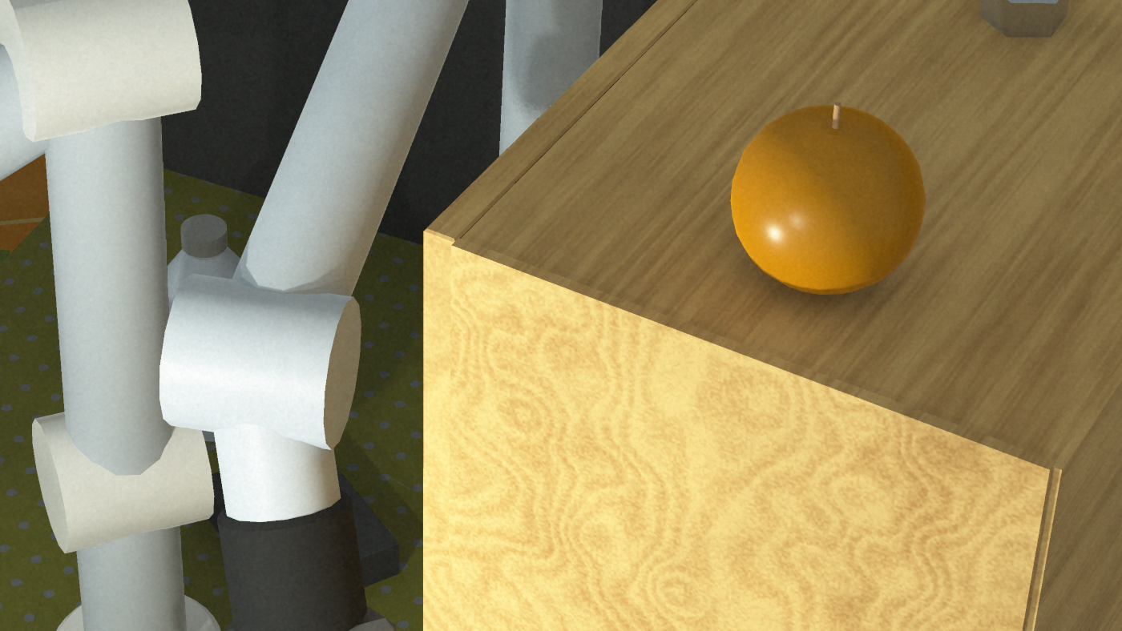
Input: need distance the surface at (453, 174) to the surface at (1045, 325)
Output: approximately 1.10 meters
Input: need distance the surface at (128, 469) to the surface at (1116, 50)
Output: approximately 0.70 meters
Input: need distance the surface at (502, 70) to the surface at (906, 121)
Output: approximately 0.91 meters
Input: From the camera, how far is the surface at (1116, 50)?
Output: approximately 1.28 meters
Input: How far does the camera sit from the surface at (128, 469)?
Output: approximately 1.75 meters
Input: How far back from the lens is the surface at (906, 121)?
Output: approximately 1.24 meters
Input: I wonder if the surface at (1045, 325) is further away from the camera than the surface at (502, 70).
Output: no
